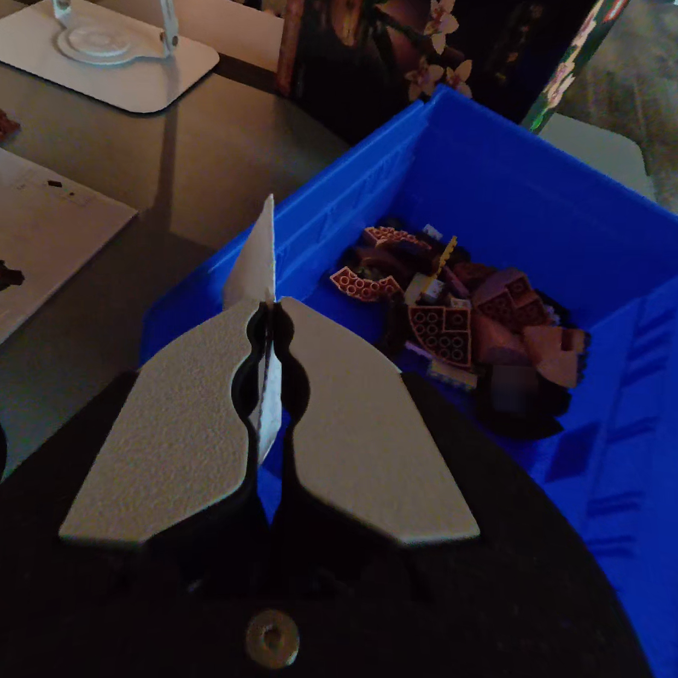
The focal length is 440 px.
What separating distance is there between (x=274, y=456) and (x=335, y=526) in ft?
0.615

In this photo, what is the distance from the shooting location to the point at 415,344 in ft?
1.026

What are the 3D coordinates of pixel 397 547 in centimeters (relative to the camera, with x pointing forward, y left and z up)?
(6.5, -0.8, -3.0)

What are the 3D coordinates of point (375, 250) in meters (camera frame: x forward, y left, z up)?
(0.337, -0.024, 0.067)

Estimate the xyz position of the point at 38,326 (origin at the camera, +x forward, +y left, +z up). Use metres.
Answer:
(0.258, 0.194, 0.008)

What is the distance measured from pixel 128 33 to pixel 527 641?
0.619 metres

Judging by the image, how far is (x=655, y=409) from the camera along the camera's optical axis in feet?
0.823

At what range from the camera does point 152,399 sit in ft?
0.271

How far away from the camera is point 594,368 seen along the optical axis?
32.7 cm

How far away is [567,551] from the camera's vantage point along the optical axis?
6.8 cm

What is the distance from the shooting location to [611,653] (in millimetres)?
58

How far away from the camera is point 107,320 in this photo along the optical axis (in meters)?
0.274

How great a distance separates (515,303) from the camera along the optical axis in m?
0.336

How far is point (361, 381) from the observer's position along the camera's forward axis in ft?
0.309
